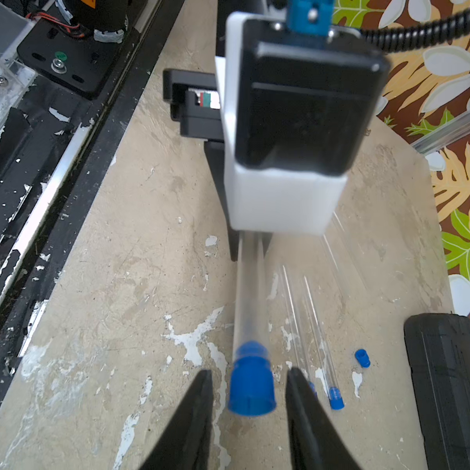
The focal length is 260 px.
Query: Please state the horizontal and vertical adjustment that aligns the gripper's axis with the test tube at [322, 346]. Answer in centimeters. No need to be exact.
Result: It's 10 cm to the right and 20 cm down in the gripper's frame.
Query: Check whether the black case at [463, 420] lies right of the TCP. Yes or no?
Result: Yes
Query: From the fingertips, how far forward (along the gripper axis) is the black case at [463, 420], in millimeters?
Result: Around 159 mm forward.
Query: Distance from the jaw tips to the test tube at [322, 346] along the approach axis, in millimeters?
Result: It's 192 mm.
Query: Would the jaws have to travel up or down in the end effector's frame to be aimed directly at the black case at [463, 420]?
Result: Move the gripper down.
